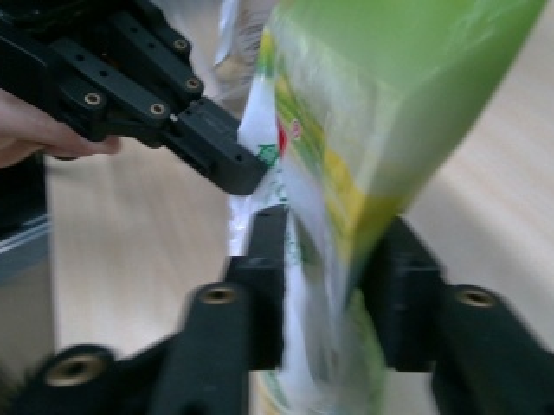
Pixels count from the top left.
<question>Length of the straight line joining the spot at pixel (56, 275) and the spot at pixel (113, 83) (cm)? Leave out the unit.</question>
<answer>17.7</answer>
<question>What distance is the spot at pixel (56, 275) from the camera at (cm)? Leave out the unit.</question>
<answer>26.6</answer>
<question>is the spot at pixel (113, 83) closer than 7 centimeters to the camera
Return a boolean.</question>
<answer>False</answer>
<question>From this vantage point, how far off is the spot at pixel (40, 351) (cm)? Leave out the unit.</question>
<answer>32.7</answer>
